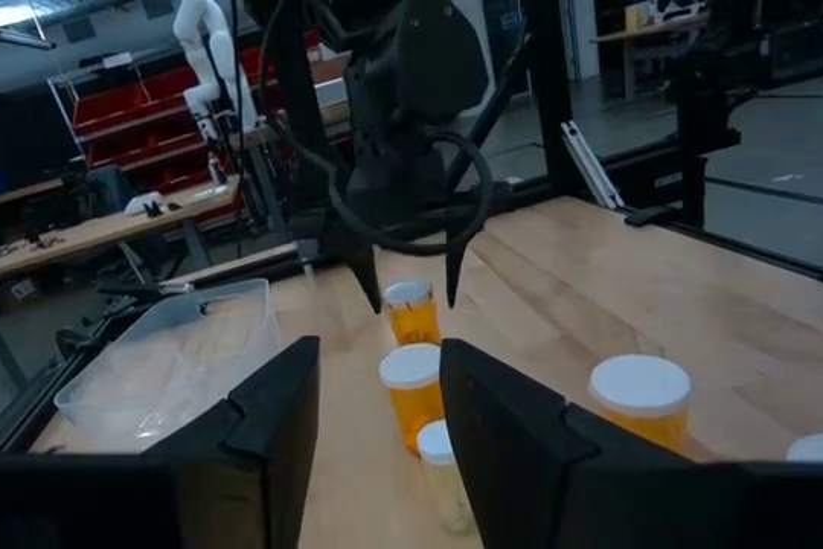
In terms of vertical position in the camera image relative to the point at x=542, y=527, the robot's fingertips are further up.
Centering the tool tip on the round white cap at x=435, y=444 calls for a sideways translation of 3.8 cm right.
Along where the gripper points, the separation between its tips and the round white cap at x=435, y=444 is 12.4 cm.
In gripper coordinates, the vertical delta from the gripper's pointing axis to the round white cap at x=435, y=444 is 12.0 cm down.
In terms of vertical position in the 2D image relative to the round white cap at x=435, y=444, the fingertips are further up.
